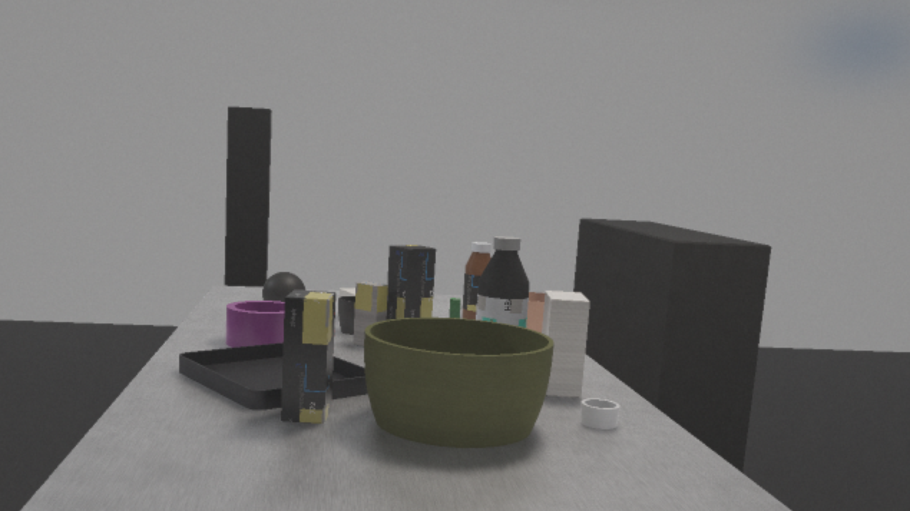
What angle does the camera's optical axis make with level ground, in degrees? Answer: 6
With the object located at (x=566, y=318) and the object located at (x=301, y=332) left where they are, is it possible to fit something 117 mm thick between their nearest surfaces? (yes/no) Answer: Yes
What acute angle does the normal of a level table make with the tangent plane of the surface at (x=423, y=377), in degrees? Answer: 3
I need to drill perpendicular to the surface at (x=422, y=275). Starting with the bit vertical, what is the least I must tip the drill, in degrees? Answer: 90
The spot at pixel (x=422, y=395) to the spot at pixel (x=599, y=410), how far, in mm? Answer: 193
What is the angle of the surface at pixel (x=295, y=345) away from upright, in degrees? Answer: 0
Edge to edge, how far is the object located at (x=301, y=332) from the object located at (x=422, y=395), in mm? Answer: 30
